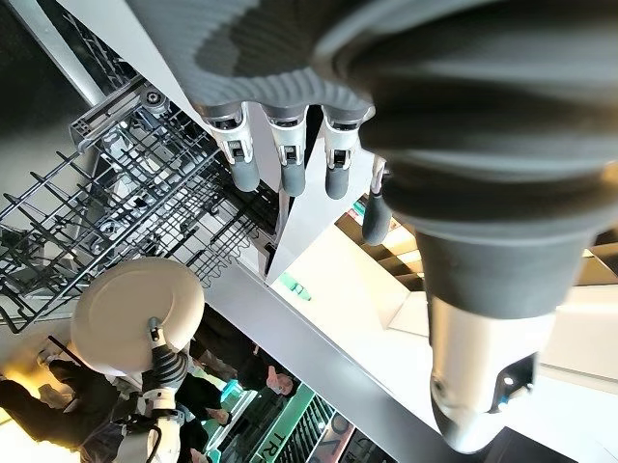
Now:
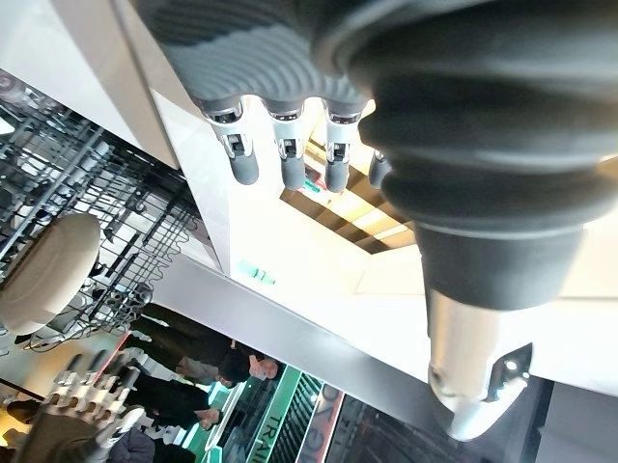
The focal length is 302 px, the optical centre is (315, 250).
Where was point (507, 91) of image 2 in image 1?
on the gripper
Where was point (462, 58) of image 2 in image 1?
on the gripper
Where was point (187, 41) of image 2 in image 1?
on the gripper
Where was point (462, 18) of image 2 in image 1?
on the gripper
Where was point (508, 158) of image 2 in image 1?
on the gripper
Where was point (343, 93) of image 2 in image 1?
on the gripper
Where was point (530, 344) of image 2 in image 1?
on the gripper
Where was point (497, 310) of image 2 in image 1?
on the gripper
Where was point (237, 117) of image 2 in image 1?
on the gripper
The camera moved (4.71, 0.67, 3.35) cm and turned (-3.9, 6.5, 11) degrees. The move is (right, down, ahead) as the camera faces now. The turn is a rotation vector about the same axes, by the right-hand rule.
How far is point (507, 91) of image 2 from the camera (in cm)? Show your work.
In image 1: it moves with the camera, so can't triangulate
Depth ~ 5.1 cm
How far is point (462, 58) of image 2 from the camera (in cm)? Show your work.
In image 1: it moves with the camera, so can't triangulate
Depth ~ 5.0 cm
